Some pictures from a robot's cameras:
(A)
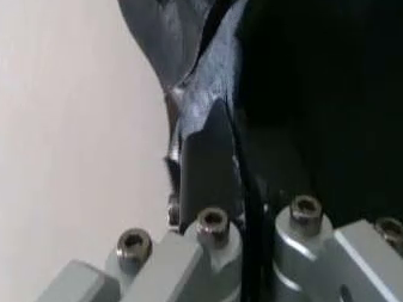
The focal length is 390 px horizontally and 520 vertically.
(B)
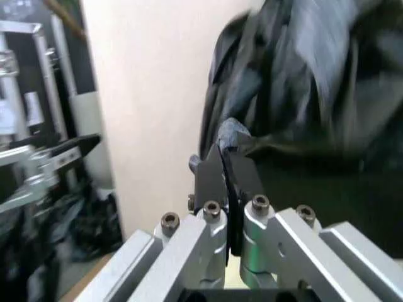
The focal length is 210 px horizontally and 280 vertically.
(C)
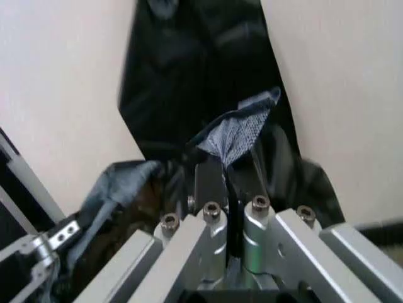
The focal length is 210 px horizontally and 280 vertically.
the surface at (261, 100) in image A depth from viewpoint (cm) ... 13
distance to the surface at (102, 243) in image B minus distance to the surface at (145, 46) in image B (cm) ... 30
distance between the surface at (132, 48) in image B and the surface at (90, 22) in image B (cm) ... 17
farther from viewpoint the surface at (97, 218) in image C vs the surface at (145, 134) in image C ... surface at (145, 134) in image C
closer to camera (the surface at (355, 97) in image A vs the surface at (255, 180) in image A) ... surface at (255, 180) in image A
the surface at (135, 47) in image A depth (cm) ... 23
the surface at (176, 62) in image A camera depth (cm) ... 15
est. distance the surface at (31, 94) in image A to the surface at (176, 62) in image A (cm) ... 19
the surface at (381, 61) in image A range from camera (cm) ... 15
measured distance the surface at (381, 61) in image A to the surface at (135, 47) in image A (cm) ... 13
